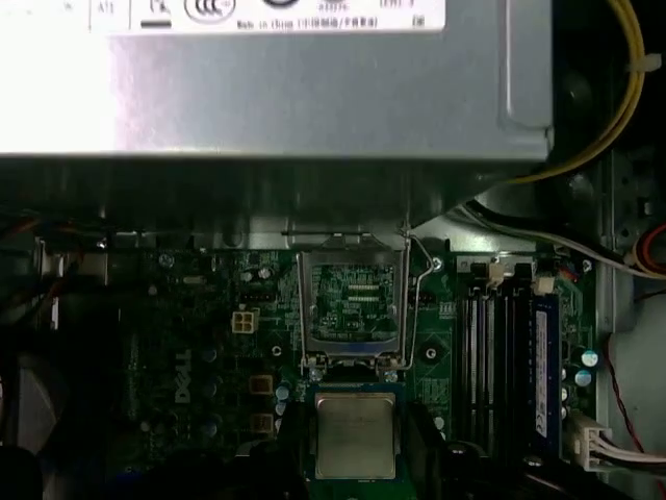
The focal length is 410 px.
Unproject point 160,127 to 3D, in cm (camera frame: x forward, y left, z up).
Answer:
(6.3, 2.7, 2.0)

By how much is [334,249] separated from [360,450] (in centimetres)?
8.6

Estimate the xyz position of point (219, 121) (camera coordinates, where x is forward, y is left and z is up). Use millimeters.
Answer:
(63, 17, 20)

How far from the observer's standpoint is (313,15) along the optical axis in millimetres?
62

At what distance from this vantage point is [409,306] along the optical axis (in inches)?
7.90

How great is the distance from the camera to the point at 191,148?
0.206 ft

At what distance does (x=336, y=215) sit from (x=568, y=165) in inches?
3.62

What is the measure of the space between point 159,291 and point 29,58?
155 millimetres

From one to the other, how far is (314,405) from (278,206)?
0.264 ft

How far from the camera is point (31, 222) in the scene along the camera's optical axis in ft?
0.43

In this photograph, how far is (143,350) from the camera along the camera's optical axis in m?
0.20

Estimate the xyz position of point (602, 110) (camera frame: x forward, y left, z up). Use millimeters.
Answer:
(212, -140, 75)

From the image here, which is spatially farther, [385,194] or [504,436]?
[504,436]

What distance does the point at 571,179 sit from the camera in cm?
21.2

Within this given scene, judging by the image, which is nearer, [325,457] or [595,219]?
[325,457]

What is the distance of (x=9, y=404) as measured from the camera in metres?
0.12

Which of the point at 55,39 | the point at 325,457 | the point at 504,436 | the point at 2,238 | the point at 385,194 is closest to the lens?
the point at 55,39

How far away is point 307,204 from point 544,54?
6.5 centimetres

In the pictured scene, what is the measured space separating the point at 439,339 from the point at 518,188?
0.09 metres

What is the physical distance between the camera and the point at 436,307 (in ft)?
0.66

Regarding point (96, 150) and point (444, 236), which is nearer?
point (96, 150)

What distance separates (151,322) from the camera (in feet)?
0.67

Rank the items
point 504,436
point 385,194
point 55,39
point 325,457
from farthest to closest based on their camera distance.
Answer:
1. point 504,436
2. point 325,457
3. point 385,194
4. point 55,39
